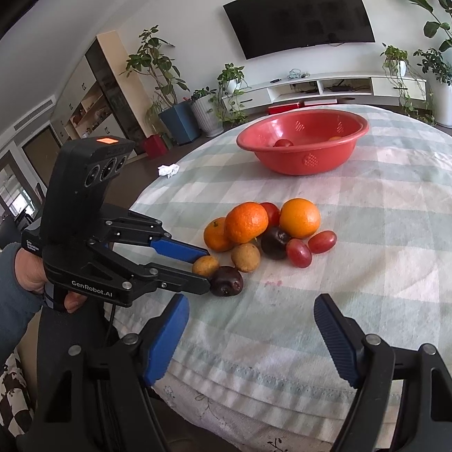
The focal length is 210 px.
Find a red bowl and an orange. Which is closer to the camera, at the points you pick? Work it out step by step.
Red bowl: pixel (310, 129), depth ~ 33.9 cm
Orange: pixel (300, 215), depth ~ 18.7 cm
Depths: 18.7 < 33.9
Answer: orange
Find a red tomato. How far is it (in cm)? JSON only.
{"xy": [273, 212], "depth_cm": 20.8}
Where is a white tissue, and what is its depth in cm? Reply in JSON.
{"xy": [165, 170], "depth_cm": 42.5}
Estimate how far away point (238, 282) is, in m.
0.177
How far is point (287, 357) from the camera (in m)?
0.131
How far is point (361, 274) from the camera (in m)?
0.157
